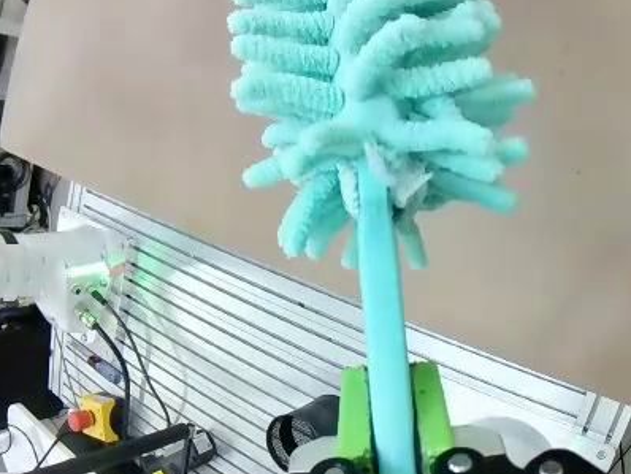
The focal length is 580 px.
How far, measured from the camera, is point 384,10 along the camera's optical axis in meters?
0.136

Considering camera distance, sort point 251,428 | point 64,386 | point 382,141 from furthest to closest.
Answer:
point 64,386
point 251,428
point 382,141

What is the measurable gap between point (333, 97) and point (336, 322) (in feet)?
1.813

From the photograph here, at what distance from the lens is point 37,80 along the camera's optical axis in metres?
1.075

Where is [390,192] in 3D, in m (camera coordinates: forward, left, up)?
(0.144, -0.019, 0.011)

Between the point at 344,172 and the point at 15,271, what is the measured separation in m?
0.804

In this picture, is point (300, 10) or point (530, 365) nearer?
point (300, 10)

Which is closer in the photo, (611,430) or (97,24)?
(611,430)

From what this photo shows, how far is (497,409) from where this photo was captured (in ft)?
1.850

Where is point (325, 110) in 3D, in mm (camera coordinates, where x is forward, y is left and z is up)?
(149, -2, 33)

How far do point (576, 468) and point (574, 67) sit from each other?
0.474m

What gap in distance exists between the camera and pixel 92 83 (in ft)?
3.151

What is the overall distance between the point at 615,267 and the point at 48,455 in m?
0.935

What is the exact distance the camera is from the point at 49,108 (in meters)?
1.043

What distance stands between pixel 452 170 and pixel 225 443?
2.499 ft

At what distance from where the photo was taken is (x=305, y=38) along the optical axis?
0.155 m

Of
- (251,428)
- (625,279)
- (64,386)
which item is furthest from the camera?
(64,386)

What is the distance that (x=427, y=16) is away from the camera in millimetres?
143

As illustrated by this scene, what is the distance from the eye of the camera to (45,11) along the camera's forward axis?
1.060 metres

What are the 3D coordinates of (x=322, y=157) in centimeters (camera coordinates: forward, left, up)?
(14.6, -0.2, 2.0)

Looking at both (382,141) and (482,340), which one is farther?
(482,340)

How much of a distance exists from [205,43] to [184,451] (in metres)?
0.600

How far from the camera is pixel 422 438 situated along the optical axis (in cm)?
11.6
